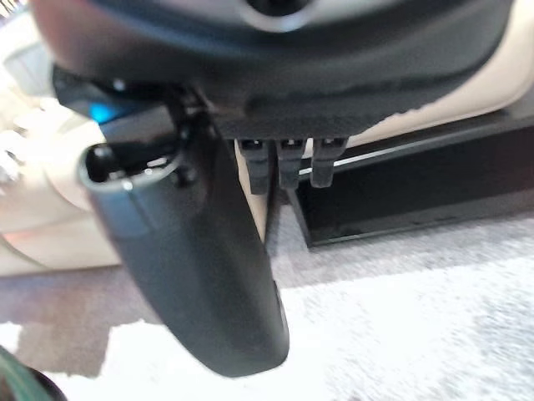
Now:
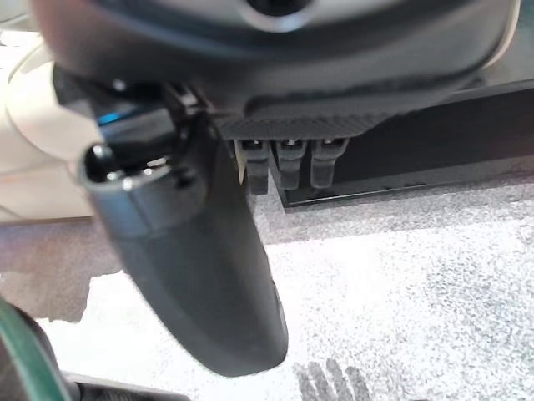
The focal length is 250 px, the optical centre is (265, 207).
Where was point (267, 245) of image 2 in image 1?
[291, 288]
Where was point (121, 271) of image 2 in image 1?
[141, 320]
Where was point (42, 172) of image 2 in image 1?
[71, 224]
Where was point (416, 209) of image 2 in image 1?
[450, 244]
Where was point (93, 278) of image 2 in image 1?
[112, 329]
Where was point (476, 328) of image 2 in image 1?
out of view
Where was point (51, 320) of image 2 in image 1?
[69, 375]
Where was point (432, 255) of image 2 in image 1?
[476, 295]
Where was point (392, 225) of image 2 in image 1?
[427, 262]
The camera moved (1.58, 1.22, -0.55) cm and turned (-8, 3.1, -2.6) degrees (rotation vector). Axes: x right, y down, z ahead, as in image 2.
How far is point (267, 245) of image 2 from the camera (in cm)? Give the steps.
Match in image 1: (291, 288)
Lens distortion: small
With the camera's turn undone = (291, 288) rotated by (8, -3.1, 2.6) degrees = (274, 251)
Parallax in x = 274 - 267 = 7 px, too small to triangulate
Depth by eye ≈ 50.2 cm
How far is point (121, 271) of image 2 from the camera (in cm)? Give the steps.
Match in image 1: (141, 320)
Lens distortion: small
With the camera's turn undone = (141, 320) rotated by (8, -3.1, 2.6) degrees = (126, 277)
Parallax in y = 277 - 271 = 6 px, too small to triangulate
Depth by eye ≈ 56.4 cm
